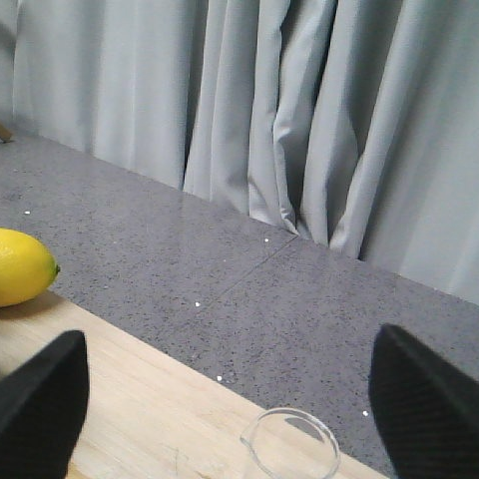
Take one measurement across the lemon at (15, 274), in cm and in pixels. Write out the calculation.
Actual span: about 5.9 cm
Edges: (7, 305), (26, 233)
Span in the image = sqrt((26 - 7)^2 + (305 - 233)^2) = 74 px
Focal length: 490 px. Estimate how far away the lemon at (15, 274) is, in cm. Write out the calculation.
Depth = focal length * actual span / span in the image = 490 * 5.9 / 74 = 39.1 cm
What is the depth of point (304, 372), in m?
0.425
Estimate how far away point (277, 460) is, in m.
0.317
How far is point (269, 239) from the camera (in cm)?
65.1
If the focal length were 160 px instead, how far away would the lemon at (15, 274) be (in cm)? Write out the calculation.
Depth = focal length * actual span / span in the image = 160 * 5.9 / 74 = 12.8 cm
